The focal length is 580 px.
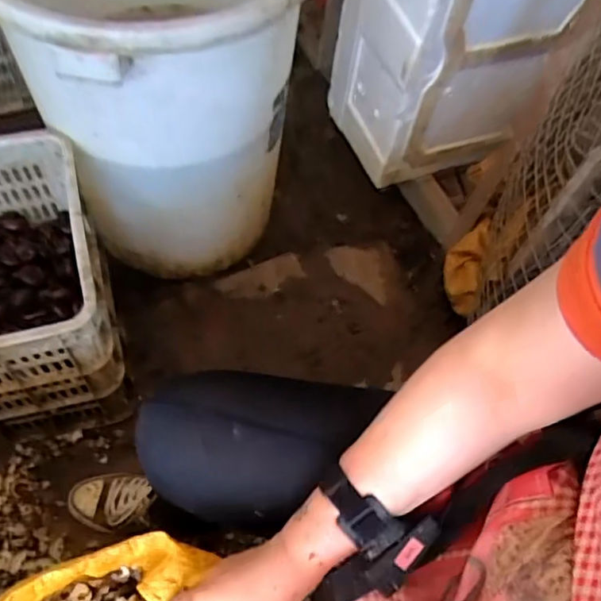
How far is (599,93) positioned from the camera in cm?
70.6

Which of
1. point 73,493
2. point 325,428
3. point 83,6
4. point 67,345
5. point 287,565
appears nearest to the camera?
point 287,565

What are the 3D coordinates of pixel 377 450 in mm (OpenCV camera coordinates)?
(54, 111, 407)

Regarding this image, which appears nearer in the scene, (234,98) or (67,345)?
(67,345)

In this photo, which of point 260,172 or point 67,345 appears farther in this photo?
point 260,172

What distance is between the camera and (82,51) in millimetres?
739

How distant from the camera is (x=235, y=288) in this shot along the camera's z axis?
44.64 inches

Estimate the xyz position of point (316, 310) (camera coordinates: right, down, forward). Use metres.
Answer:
(0.025, 0.033, 1.106)

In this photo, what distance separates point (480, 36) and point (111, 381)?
2.555 ft

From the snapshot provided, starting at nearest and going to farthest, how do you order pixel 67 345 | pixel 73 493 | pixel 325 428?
pixel 325 428, pixel 67 345, pixel 73 493

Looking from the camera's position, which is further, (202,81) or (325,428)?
(202,81)

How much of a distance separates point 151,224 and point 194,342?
21.6 cm

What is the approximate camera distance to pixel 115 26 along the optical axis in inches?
27.93

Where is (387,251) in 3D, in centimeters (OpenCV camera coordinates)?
(16.2, -7.7, 118.8)

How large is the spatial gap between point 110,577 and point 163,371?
0.54m

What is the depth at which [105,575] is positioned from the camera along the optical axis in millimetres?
494

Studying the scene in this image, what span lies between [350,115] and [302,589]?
40.78 inches

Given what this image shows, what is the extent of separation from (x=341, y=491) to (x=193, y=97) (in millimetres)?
578

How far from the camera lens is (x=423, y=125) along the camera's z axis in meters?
1.13

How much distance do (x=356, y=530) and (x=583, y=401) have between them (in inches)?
6.79

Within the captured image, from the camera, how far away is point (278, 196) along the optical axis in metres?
1.30

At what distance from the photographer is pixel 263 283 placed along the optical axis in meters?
1.15

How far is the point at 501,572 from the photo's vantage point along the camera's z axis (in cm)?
34.8
